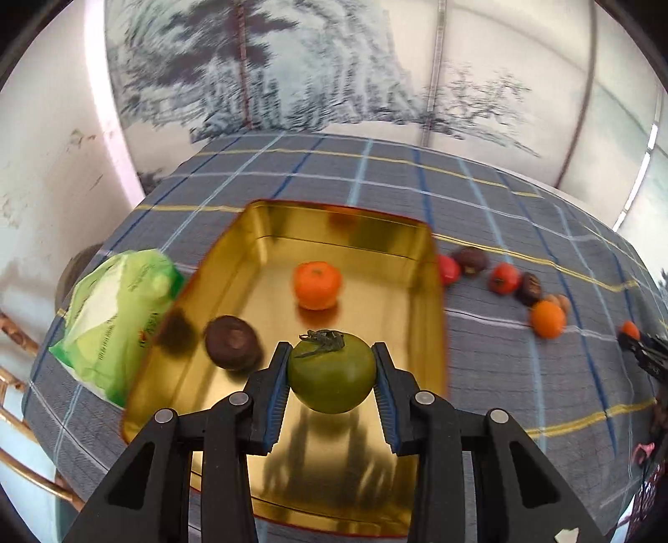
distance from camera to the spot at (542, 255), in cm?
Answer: It's roughly 27.4 cm from the lens.
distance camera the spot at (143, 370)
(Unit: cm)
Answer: 11.9 cm, roughly.
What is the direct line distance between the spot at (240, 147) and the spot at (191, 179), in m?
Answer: My estimate is 0.155 m.
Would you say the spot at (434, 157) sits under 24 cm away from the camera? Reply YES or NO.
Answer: NO
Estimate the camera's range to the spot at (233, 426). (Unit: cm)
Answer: Approximately 6.1 cm.
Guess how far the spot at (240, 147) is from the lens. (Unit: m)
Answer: Approximately 0.477 m.
